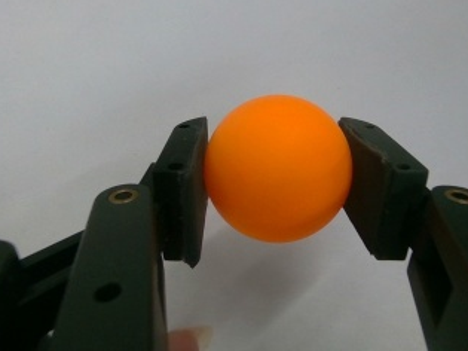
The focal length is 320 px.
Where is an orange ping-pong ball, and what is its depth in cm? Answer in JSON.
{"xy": [277, 158], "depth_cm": 8.9}
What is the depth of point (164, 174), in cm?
8.0
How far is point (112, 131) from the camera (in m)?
0.15
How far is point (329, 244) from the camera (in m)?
0.14
